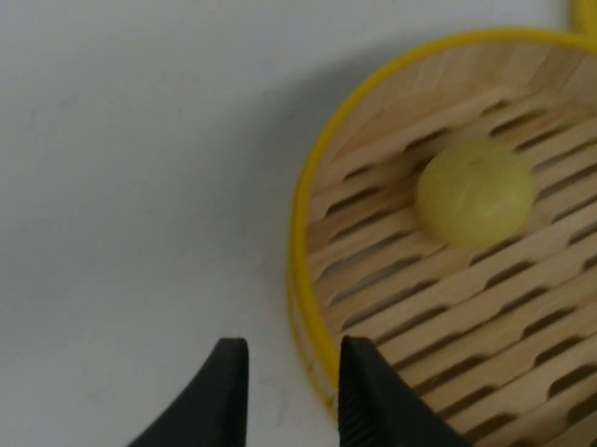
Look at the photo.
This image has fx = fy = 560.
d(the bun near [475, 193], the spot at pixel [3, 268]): 27 cm
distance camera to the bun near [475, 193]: 28 cm
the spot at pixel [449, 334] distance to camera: 28 cm
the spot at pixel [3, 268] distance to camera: 32 cm
